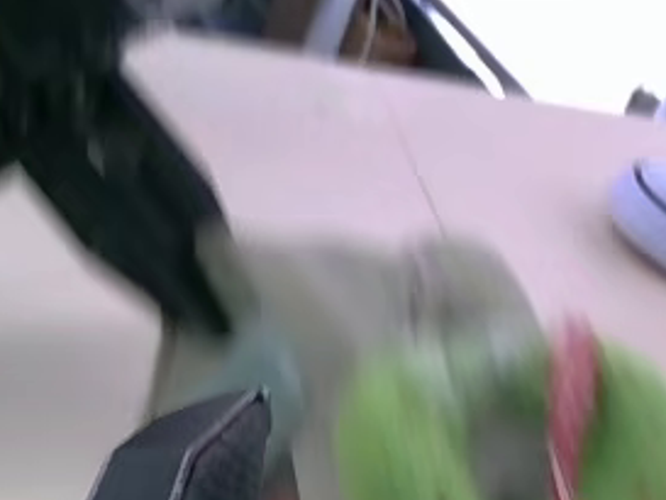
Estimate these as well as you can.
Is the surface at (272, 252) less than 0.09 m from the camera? no
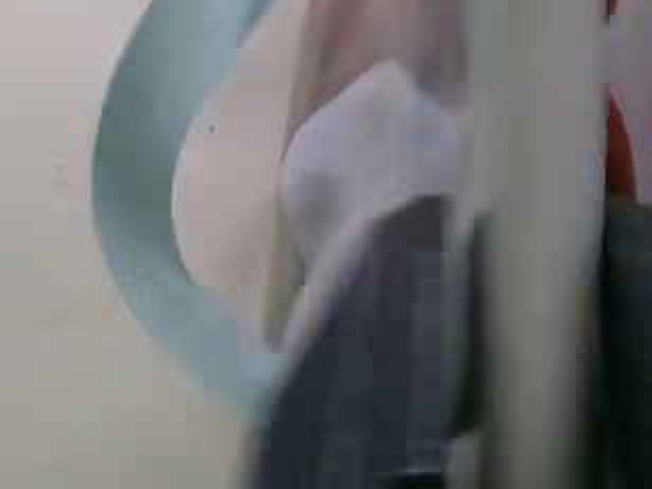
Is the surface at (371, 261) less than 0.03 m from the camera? no
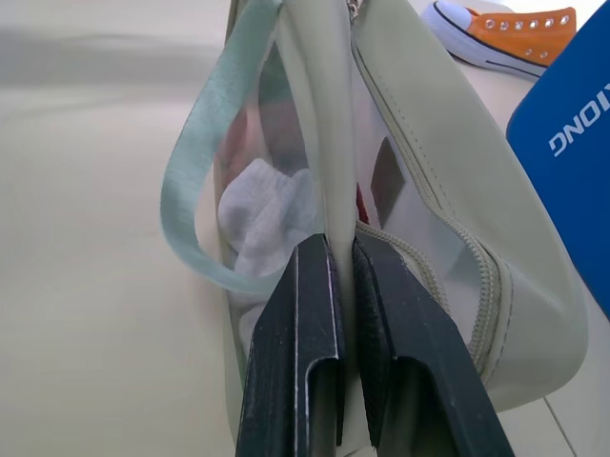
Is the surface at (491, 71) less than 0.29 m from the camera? no
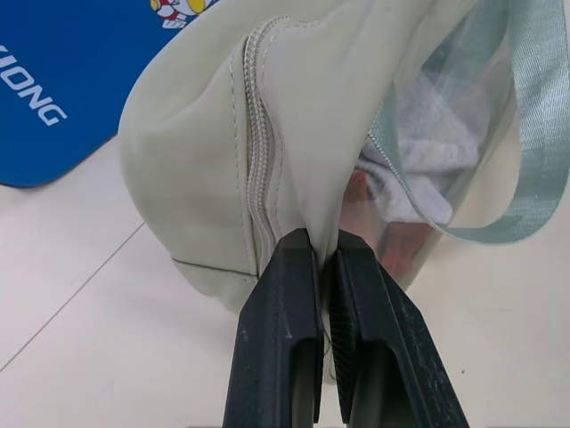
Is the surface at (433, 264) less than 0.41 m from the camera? yes
